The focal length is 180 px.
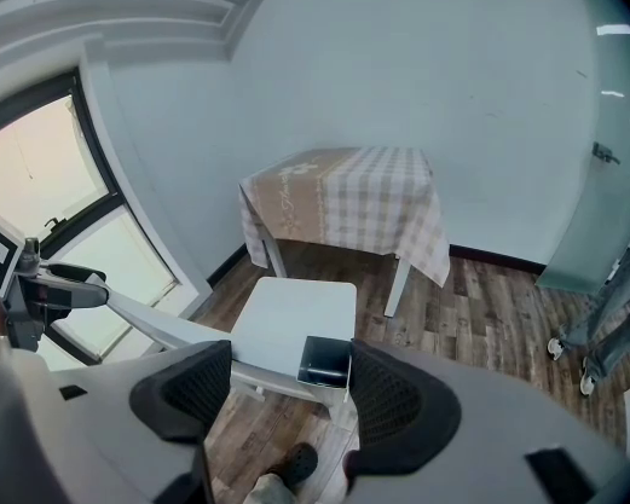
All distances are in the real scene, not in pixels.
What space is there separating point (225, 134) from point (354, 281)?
1394 millimetres

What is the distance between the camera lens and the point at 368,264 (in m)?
1.322

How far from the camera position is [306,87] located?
3.097ft

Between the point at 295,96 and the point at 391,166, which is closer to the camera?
the point at 391,166

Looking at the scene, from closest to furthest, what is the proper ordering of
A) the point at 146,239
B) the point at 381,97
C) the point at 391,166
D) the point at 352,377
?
the point at 352,377, the point at 391,166, the point at 381,97, the point at 146,239

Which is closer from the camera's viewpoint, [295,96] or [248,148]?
[295,96]

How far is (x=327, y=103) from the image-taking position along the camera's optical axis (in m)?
0.975

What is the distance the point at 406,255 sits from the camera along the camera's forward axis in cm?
67.8

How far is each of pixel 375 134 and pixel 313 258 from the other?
3.140 ft

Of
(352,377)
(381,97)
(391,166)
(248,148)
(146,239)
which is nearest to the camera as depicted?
(352,377)

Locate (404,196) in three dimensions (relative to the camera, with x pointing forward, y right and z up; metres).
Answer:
(0.542, 0.282, 0.172)

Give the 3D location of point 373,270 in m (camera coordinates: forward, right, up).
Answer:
(1.273, 0.409, -0.127)

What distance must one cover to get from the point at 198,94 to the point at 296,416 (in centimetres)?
188.6

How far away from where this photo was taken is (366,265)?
4.305 feet

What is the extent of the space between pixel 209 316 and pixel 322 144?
4.597 ft

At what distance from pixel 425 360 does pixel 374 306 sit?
1066mm

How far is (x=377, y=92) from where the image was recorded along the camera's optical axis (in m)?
0.839

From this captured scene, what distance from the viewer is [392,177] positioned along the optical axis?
55.0 centimetres

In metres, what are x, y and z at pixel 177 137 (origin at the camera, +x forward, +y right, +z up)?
(0.799, -0.796, 0.691)

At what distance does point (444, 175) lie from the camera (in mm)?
978

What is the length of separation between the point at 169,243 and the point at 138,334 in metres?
0.709

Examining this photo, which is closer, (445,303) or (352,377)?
(352,377)

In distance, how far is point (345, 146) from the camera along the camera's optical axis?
1.115 metres
